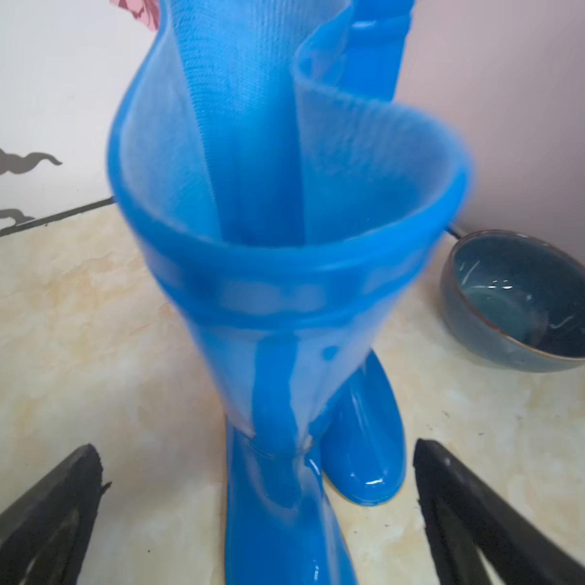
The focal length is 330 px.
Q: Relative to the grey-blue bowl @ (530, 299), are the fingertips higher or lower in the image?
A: lower
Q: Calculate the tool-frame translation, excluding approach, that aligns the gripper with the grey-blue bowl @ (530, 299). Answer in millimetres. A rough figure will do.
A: 303 right / 86 down
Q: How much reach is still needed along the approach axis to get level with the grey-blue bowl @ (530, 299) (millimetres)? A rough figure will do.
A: 247
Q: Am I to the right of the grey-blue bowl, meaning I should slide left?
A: no
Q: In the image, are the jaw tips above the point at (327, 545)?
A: yes
